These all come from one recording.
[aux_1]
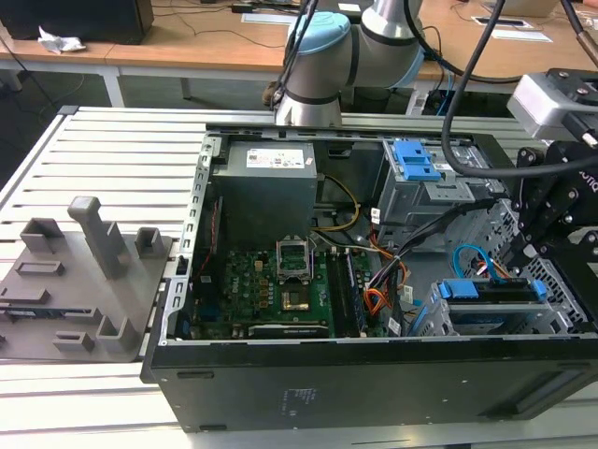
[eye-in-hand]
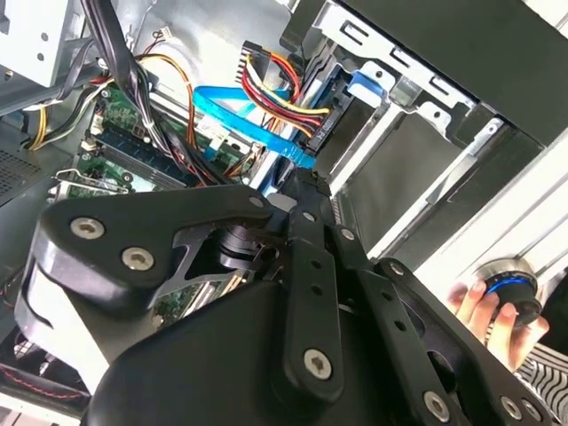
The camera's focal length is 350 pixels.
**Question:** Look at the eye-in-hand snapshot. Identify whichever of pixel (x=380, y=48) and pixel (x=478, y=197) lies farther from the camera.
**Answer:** Farther: pixel (x=478, y=197)

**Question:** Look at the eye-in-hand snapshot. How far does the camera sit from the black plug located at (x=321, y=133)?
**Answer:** 17.5 cm from the camera.

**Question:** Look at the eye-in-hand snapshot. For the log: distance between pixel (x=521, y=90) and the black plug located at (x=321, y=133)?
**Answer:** 8.8 cm or so.

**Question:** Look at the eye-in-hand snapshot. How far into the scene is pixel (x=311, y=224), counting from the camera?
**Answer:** About 12.1 cm from the camera.

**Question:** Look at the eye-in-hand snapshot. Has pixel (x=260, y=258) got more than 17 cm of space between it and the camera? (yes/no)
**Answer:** No.

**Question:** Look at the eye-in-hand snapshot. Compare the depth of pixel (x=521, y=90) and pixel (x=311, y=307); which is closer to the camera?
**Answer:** Pixel (x=311, y=307), by the look of it.

